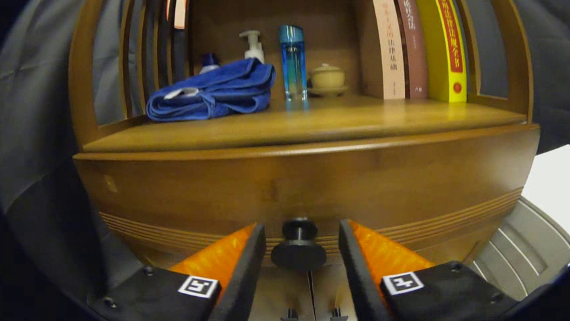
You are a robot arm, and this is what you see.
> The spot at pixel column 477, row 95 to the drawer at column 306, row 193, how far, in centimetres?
Around 31.1 centimetres.
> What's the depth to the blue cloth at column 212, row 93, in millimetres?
Around 266 millimetres.
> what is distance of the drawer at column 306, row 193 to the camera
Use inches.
Around 6.7 inches.
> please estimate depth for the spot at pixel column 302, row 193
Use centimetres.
Around 17.2 centimetres.
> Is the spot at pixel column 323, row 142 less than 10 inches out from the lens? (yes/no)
Yes.
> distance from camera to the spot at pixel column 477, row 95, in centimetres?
Around 22.4 centimetres.
